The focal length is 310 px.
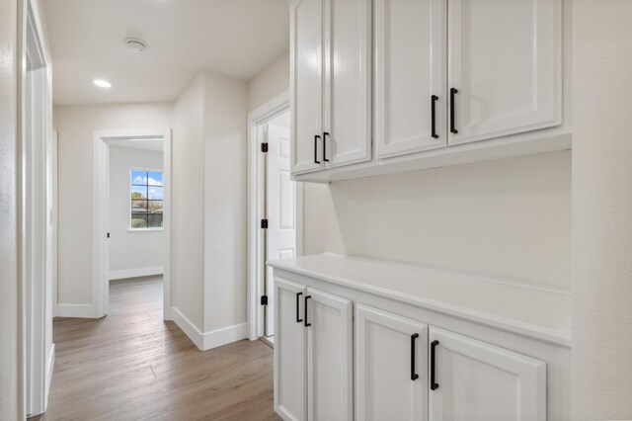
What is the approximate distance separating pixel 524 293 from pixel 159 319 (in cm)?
364

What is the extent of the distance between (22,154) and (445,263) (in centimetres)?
189

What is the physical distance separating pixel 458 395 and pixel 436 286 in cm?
37

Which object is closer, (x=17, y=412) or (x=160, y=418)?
(x=17, y=412)

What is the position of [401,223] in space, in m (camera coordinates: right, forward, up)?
(0.44, 1.58, -0.07)

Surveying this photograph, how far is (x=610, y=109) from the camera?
1.98 ft

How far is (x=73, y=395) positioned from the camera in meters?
2.06

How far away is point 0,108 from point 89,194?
3.12 m

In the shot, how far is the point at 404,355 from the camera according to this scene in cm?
105

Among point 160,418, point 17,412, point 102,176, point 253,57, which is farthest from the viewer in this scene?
point 102,176

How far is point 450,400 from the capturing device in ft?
3.04

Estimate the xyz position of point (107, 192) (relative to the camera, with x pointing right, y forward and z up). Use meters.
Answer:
(-2.50, 3.69, 0.22)

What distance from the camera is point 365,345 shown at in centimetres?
118

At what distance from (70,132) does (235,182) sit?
2.33m

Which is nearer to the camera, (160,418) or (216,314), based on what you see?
(160,418)

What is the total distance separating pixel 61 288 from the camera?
3.65 metres

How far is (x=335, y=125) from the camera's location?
1.53m

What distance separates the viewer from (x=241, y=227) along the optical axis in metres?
3.00

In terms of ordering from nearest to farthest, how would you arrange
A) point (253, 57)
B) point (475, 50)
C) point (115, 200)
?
point (475, 50) < point (253, 57) < point (115, 200)

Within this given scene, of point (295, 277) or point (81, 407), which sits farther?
point (81, 407)

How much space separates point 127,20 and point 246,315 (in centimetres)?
255

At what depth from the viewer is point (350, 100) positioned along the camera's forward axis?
1.45 m

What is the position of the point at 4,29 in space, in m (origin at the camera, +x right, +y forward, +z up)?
(-1.05, 1.04, 0.61)
